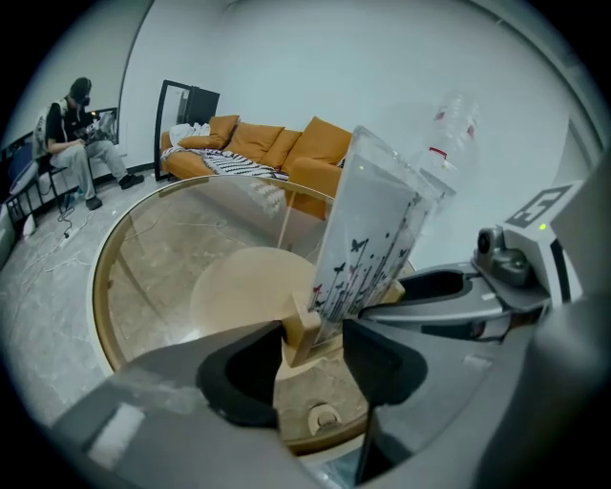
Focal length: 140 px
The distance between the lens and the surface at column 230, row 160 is 792 mm.
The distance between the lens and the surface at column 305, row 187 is 480 mm.
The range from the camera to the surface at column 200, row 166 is 700 mm.
